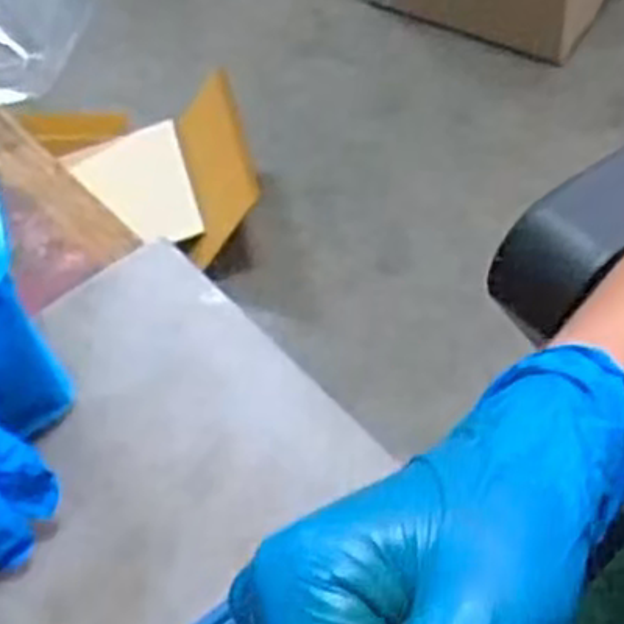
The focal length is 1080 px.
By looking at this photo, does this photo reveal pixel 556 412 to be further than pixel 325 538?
Yes

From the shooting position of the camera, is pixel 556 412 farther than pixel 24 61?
No

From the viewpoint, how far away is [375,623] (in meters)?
0.22

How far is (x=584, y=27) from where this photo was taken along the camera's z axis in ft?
4.50

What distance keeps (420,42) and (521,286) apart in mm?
946

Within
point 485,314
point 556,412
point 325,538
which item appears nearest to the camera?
point 325,538

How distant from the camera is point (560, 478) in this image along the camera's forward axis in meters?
0.25

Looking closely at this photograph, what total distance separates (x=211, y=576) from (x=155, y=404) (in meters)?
0.10

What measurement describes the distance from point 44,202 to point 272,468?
212mm

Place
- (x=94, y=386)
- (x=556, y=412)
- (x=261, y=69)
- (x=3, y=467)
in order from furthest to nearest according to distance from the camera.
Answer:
(x=261, y=69)
(x=94, y=386)
(x=3, y=467)
(x=556, y=412)

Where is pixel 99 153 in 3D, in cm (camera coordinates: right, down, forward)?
(-26.5, -19.8, 135.6)

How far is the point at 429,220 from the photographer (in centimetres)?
128.1

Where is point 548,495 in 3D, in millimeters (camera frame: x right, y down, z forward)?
(54, 42, 244)

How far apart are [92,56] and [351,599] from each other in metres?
1.29

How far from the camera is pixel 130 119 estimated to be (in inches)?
54.67

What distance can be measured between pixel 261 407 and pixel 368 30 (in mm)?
1035

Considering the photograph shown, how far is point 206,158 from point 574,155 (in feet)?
1.48

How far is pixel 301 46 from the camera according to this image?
1439 millimetres

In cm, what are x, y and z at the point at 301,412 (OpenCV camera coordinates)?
(-0.4, 4.7, 51.2)

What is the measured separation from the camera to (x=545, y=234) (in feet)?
1.84

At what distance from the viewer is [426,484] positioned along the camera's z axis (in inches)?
9.63

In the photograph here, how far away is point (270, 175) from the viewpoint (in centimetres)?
132.3
